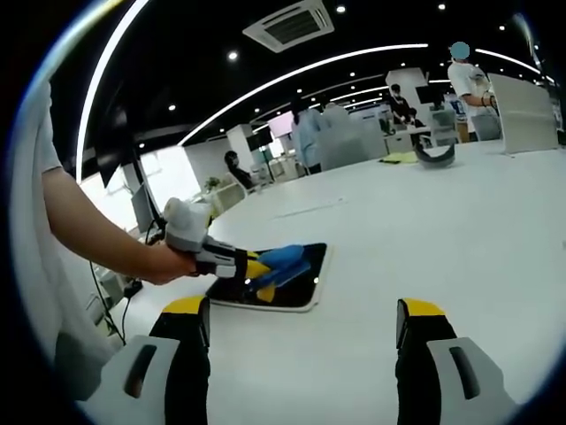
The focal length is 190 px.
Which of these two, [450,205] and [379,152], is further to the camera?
[379,152]

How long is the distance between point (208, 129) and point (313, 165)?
177.38 inches

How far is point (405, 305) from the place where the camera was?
0.09 meters

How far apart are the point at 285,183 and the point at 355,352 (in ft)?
3.68

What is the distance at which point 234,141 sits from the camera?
5361 mm

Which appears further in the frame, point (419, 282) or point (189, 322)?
point (419, 282)

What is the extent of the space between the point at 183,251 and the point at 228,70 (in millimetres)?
3881

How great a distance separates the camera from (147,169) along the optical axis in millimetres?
3696

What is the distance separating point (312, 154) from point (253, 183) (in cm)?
85.0

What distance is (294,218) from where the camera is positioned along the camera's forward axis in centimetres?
56.1

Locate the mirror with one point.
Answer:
[296,297]

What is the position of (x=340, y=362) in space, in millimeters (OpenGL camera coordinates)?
(45, -143, -138)

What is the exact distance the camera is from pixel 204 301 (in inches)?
3.81

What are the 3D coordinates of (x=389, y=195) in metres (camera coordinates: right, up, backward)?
(0.256, 0.058, -0.461)

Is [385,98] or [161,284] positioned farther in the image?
[385,98]

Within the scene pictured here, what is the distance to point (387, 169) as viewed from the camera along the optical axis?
2.295ft

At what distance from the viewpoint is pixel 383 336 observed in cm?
14.6

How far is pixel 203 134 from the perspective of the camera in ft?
16.32
